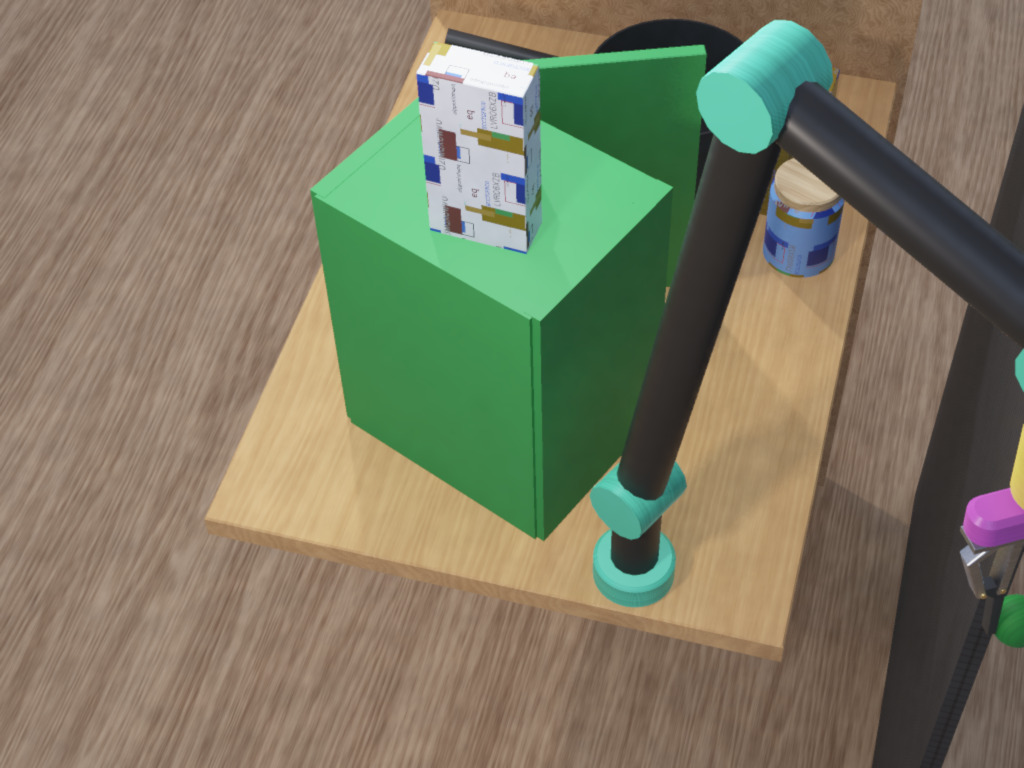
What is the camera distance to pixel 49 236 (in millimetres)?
3180

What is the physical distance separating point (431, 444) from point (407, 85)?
1.957 feet

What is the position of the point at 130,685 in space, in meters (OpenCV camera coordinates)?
(-0.573, 0.453, 2.598)

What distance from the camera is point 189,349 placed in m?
3.003

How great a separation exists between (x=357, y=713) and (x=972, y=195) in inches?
59.07

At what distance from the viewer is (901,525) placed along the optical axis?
8.997 ft

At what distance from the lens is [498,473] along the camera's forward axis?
1.678m

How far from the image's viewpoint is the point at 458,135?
1418mm

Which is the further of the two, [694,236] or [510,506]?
[510,506]

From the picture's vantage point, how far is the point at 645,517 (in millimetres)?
1549

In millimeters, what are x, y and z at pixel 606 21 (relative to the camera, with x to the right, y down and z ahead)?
(119, -455, 2170)

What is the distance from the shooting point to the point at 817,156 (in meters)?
1.100

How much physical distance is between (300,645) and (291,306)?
0.687 m

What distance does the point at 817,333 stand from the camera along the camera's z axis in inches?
73.91

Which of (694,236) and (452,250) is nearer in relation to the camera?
(694,236)

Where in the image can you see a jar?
(801, 222)

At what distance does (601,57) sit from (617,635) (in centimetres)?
119.7

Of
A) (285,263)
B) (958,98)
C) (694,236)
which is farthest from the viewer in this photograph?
(958,98)
